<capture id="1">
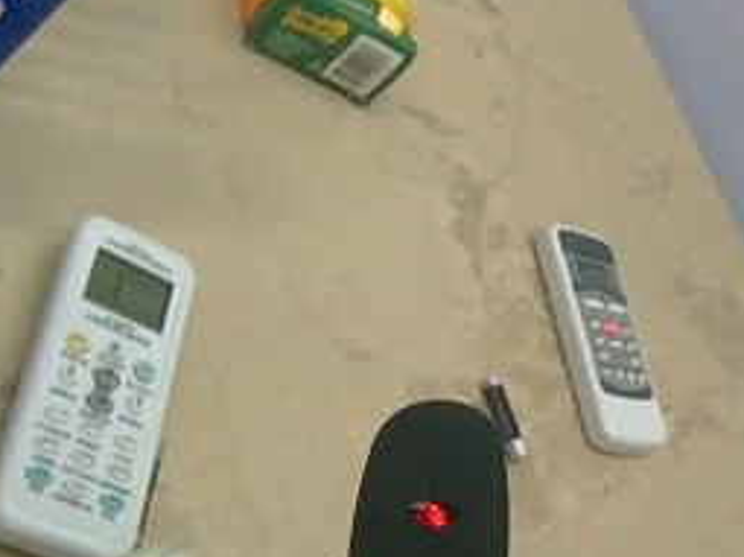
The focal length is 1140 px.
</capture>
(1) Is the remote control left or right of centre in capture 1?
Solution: Right
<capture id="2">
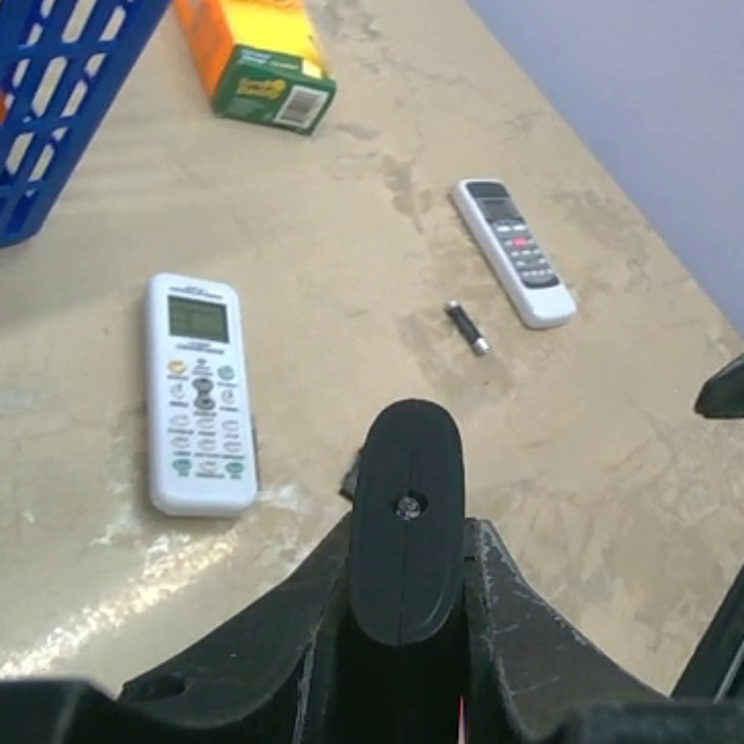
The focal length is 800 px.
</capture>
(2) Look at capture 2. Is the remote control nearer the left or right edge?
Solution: Right
